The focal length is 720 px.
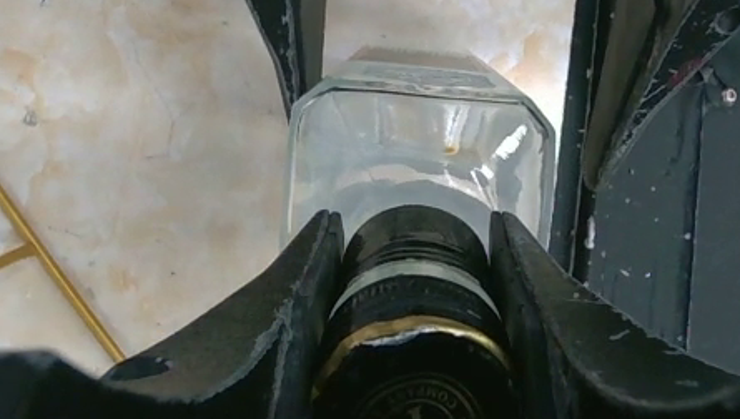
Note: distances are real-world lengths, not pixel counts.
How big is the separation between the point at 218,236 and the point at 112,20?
0.387 ft

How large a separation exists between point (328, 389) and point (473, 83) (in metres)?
0.094

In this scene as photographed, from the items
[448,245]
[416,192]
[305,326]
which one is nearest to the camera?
[305,326]

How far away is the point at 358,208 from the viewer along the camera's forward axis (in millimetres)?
158

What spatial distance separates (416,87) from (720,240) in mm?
299

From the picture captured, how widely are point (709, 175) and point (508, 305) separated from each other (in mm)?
324

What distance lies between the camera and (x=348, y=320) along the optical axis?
108 mm

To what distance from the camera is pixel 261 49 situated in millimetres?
364

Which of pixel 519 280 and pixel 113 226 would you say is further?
pixel 113 226

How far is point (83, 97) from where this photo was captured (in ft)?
1.140

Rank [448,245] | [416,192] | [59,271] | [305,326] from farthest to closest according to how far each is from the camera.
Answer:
[59,271] > [416,192] > [448,245] > [305,326]

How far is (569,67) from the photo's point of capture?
1.296ft

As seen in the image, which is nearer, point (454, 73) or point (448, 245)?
point (448, 245)

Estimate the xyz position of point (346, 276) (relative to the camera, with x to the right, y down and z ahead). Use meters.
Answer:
(-0.004, 0.012, 0.129)

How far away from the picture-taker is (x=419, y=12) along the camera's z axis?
380mm

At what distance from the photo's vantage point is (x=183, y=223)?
35.2 cm

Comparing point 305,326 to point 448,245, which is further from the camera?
point 448,245

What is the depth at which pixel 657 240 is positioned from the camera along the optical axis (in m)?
0.392

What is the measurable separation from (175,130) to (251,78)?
0.045 m

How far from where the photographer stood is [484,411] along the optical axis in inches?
3.92

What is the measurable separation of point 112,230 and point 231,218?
0.179 feet

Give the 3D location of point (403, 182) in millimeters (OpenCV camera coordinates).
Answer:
(8, -6, 160)

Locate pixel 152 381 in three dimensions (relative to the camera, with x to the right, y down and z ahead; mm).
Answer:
(-21, 16, 72)
